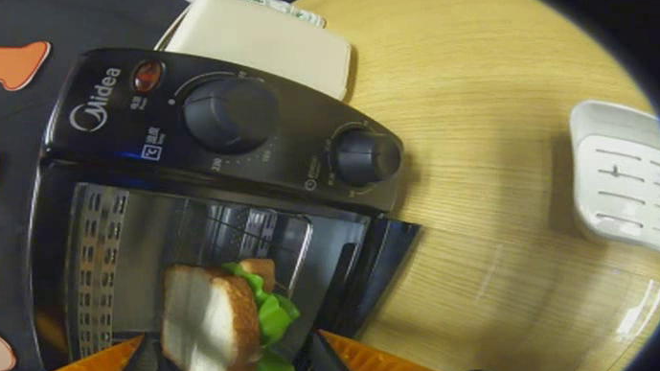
Pixel (438, 176) is it farther from camera than pixel (12, 229)?
A. No B. Yes
A
What's the distance from my viewpoint to pixel (444, 207)?
A. 15 inches B. 7 inches C. 3 inches D. 33 inches
B
I need the actual distance from pixel (10, 80) to pixel (12, 229), not the on-screen one.
A. 13 inches B. 21 inches
A
How much extra depth does pixel (10, 80) have over pixel (221, 69)?
A. 12 inches B. 7 inches
B
Tell me how far it is between pixel (22, 47) and pixel (433, 332).
A. 14 inches B. 28 inches C. 7 inches
B
What's the depth to pixel (22, 47)?
A. 12 inches B. 24 inches
A
Depth of pixel (433, 332) from the viewer?
A. 6 inches B. 4 inches C. 3 inches
A
Pixel (438, 176) to pixel (221, 69), how far?
A. 5 inches B. 10 inches
A
